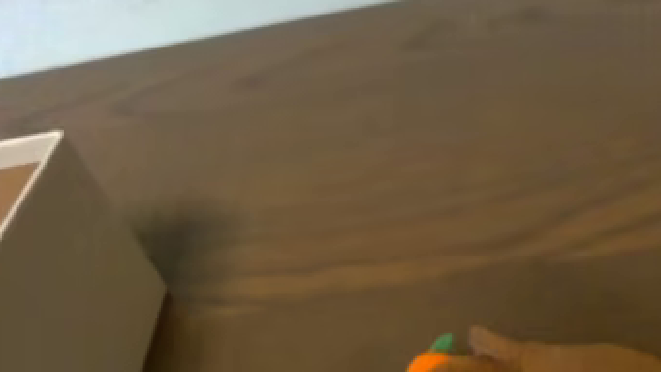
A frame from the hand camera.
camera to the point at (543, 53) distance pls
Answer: about 44.1 cm
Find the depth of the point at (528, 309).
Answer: about 27.0 cm
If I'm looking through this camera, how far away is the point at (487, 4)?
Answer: about 52.6 cm
